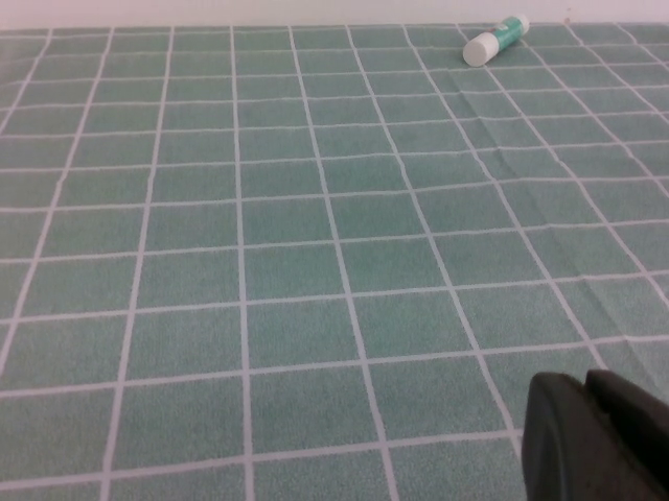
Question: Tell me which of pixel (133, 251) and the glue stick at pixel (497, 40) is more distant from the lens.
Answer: The glue stick at pixel (497, 40), it's more distant.

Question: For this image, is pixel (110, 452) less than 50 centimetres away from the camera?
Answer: yes

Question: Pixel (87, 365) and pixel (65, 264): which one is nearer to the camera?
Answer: It's pixel (87, 365).

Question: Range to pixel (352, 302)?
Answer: It's roughly 28.6 centimetres from the lens.

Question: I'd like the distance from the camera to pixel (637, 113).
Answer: Maybe 44.3 centimetres.

